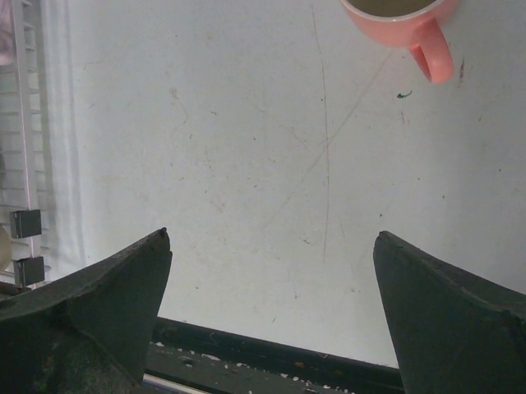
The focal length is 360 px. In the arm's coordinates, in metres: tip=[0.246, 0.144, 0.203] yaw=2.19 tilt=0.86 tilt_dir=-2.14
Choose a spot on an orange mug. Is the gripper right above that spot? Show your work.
Orange mug: at (399, 22)
Where the gripper would land: (356, 194)
Offset right in the image ≈ 0.041 m
Offset up in the image ≈ 0.112 m
Image right, in the arm's axes = (cos(yaw), sin(yaw)) = (cos(2.19), sin(2.19)) = (-0.580, 0.814)
Image up, in the arm's axes = (-sin(yaw), cos(yaw)) = (-0.814, -0.580)
Move = offset right × image right + offset up × image up = 0.041 × (-0.580, 0.814) + 0.112 × (-0.814, -0.580) = (-0.115, -0.032) m
Goal = tip + move = (0.246, 0.144) + (-0.115, -0.032) = (0.131, 0.112) m
Distance to move = √((-0.115)² + (-0.032)²) = 0.119 m
Lined up (within 0.02 m)? 0.119 ≥ 0.02, so no
